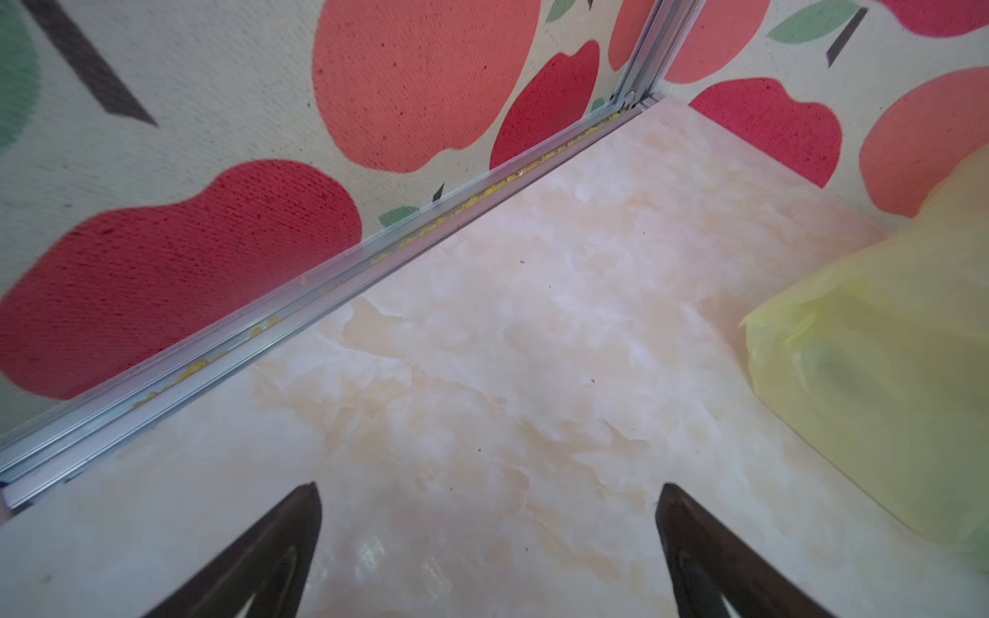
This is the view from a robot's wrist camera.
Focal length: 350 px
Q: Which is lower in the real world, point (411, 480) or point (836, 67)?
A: point (411, 480)
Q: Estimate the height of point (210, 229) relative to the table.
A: 2.1 centimetres
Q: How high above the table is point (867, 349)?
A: 5.9 centimetres
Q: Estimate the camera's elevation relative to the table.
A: 17.7 centimetres
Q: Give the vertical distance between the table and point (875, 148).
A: 3.8 centimetres
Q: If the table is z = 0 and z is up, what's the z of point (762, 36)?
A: 7.3 centimetres
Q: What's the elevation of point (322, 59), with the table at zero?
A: 8.4 centimetres
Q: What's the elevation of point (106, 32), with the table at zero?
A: 10.5 centimetres
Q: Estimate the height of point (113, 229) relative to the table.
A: 4.0 centimetres
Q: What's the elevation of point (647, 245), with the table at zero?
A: 0.0 centimetres
